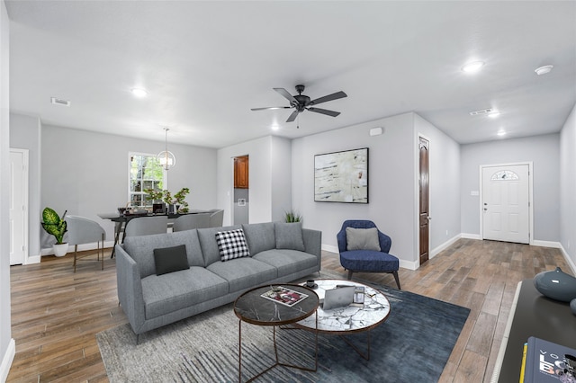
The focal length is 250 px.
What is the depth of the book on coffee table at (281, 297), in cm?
211.5
